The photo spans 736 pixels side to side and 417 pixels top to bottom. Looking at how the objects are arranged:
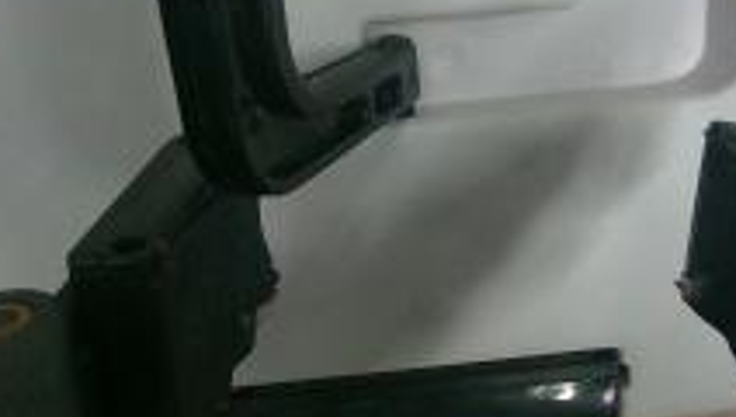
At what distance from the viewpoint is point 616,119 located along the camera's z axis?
12.0cm

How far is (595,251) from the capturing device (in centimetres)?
12.9

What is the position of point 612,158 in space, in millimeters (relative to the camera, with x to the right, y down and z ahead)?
(41, -8, 123)

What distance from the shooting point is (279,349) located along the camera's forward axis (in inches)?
5.34

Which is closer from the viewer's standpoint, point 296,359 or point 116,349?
point 116,349

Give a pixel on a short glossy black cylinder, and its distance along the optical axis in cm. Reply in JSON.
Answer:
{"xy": [428, 411], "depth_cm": 13.6}

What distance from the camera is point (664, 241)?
128mm

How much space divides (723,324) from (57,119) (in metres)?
0.10

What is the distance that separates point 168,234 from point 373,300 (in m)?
0.06

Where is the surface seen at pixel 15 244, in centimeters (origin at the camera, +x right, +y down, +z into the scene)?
(-5.7, 0.6, 12.7)

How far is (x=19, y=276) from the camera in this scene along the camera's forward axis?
0.13 meters

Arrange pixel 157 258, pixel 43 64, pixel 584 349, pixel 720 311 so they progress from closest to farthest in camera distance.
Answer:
pixel 157 258 → pixel 720 311 → pixel 43 64 → pixel 584 349

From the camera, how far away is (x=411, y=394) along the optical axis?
0.14m

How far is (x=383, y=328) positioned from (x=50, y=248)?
0.187 feet

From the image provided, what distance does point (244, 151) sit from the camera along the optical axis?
69 millimetres

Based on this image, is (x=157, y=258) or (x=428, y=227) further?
(x=428, y=227)

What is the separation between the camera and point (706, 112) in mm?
119

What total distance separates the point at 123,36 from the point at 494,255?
0.228 ft
